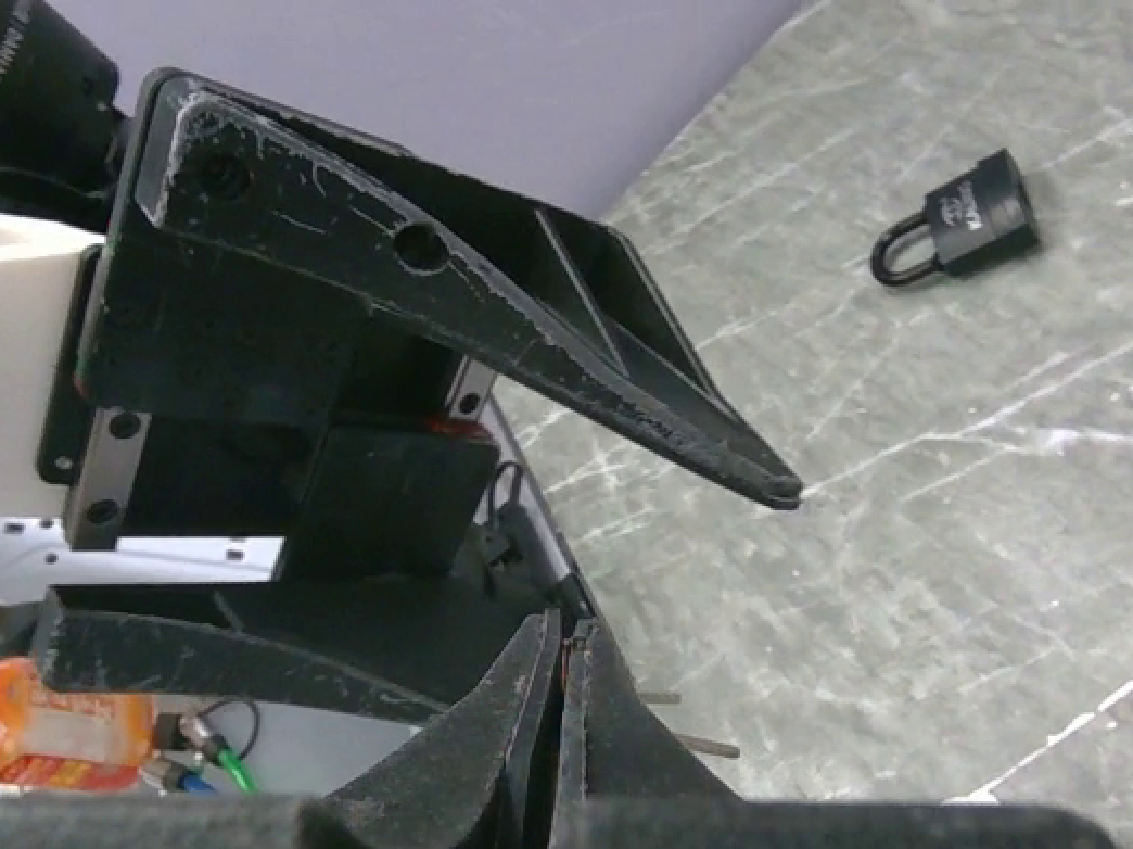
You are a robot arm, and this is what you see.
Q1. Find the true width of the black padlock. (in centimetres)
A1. 5.0cm

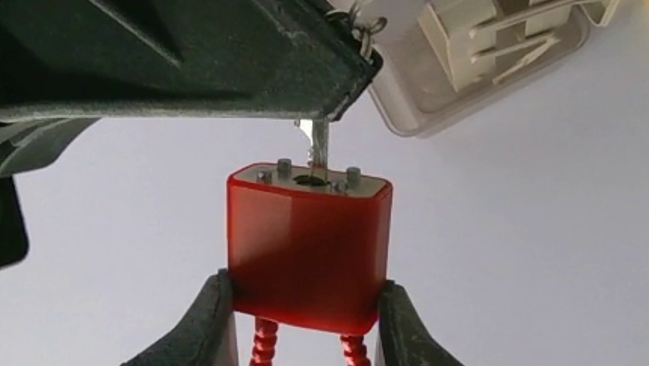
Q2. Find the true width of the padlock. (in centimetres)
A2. 3.3cm

